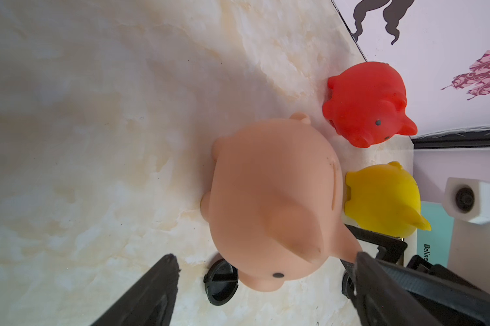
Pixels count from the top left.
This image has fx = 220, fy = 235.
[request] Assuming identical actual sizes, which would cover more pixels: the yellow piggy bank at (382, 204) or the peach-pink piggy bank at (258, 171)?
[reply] The peach-pink piggy bank
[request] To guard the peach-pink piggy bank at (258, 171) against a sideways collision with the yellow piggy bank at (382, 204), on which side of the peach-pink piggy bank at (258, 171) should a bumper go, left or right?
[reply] Right
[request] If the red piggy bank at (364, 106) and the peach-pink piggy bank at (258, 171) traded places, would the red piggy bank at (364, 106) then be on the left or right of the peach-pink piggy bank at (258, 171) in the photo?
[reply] Left
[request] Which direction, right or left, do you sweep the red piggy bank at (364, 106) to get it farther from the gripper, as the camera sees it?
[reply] Right
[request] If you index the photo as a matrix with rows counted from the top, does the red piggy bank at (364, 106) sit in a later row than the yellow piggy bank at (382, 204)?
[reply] No
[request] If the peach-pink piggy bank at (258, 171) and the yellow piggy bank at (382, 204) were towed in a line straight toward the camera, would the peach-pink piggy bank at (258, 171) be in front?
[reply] Yes
